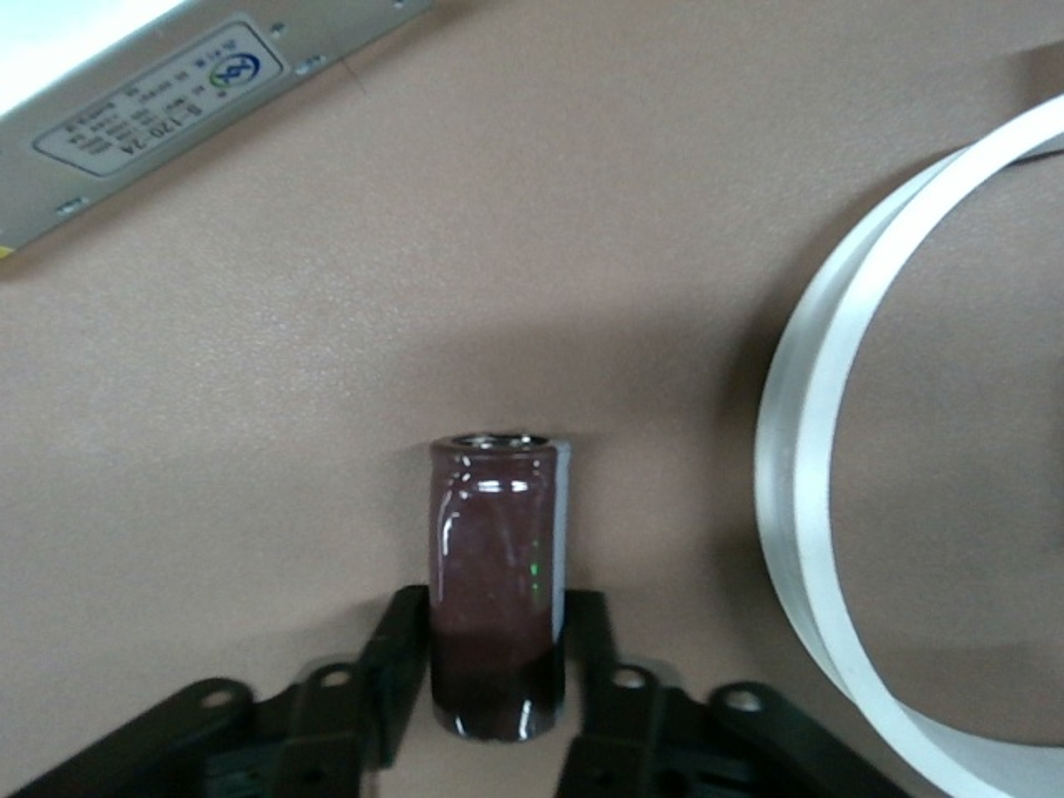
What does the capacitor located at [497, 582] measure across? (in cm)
about 2.9 cm
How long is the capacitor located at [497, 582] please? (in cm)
about 6.4 cm
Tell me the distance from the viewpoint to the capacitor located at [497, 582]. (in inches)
about 5.3 in
